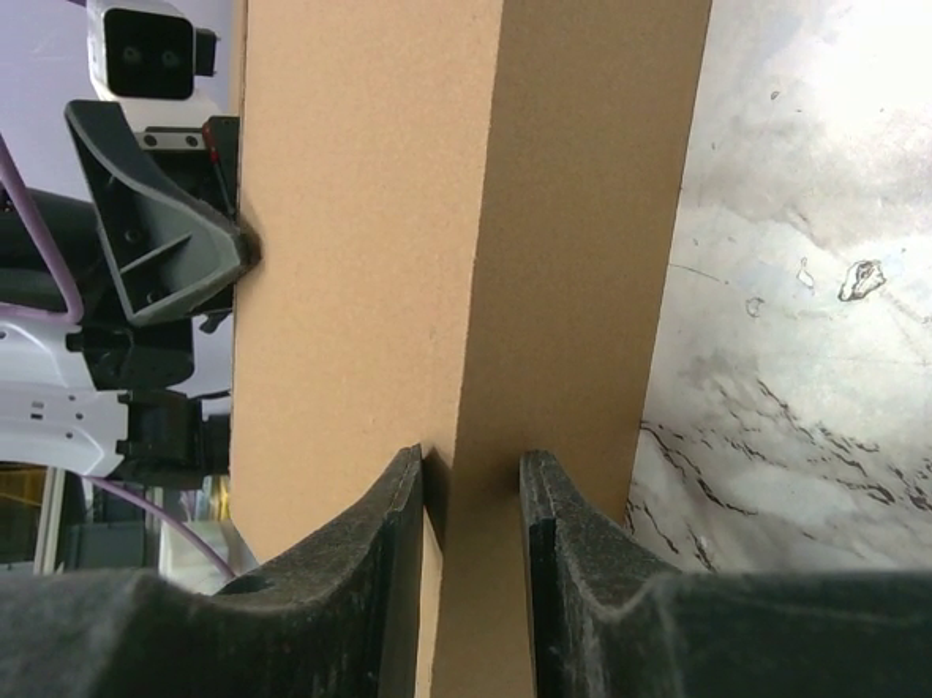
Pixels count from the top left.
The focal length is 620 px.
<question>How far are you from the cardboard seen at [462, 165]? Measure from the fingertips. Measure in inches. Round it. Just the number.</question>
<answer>3</answer>
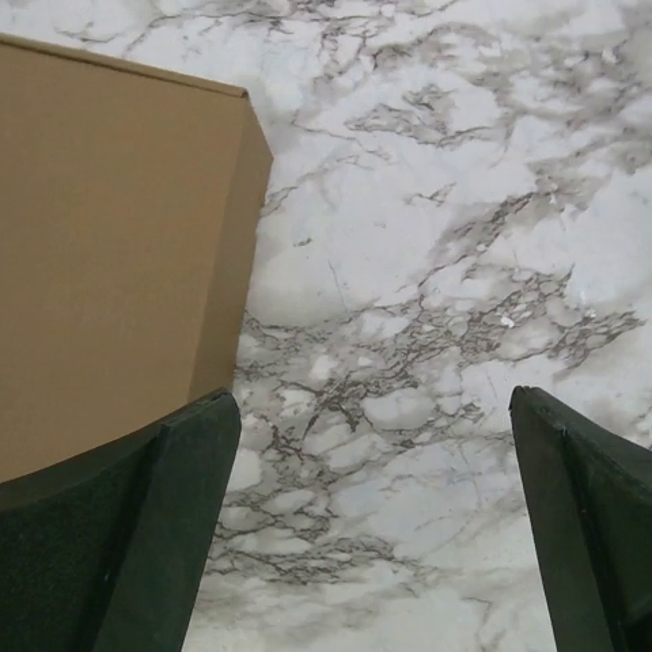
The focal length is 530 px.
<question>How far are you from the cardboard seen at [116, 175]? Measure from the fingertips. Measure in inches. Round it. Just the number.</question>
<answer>7</answer>
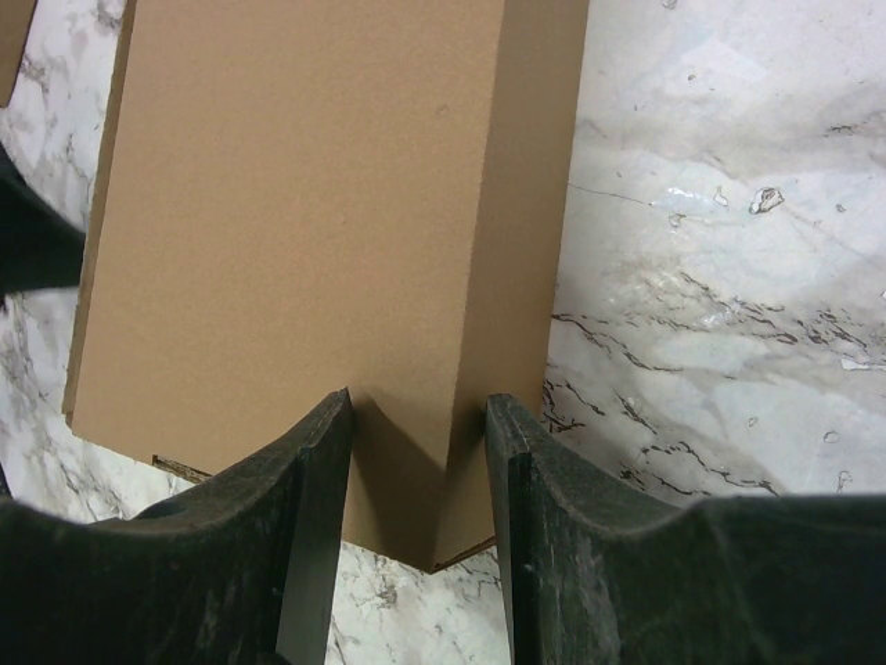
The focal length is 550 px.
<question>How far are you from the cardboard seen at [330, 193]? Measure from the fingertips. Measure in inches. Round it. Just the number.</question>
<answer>3</answer>
